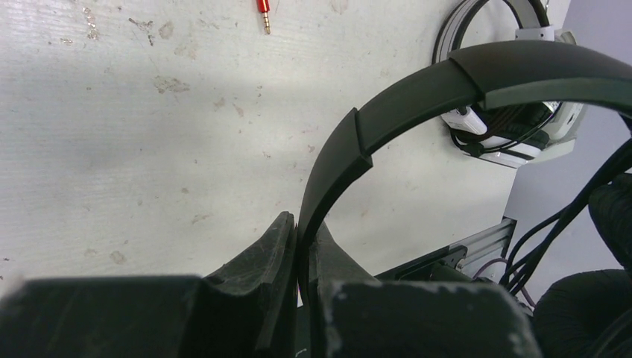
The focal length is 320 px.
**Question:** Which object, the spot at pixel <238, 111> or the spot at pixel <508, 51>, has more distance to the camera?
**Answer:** the spot at pixel <238, 111>

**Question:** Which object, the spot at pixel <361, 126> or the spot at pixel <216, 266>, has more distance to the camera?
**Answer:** the spot at pixel <216, 266>

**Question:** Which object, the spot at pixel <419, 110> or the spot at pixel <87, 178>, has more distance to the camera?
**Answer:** the spot at pixel <87, 178>

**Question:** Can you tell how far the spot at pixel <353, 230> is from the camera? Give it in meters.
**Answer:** about 0.372 metres

